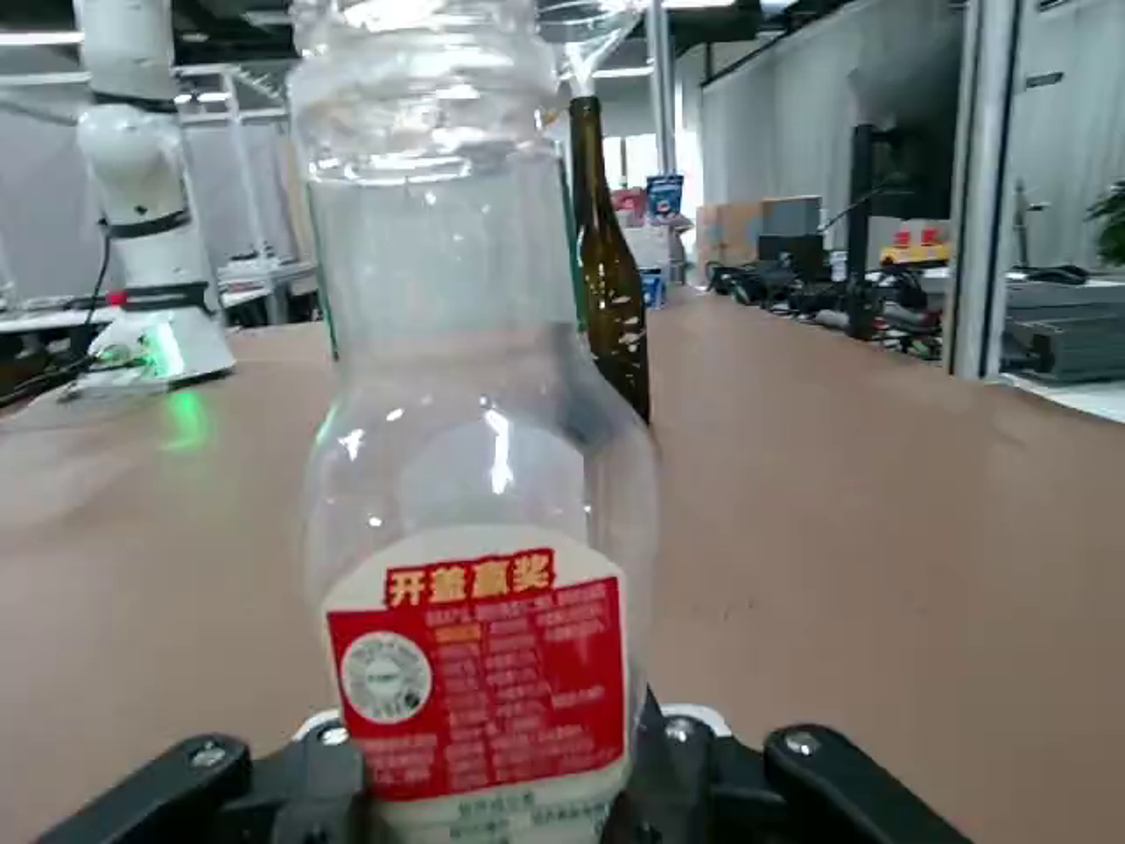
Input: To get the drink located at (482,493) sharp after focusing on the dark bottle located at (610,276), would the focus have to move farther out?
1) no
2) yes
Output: 1) no
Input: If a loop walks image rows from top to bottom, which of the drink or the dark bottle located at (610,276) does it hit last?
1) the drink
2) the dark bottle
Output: 1) the drink
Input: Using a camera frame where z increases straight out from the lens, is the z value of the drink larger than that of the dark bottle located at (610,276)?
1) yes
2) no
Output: 2) no
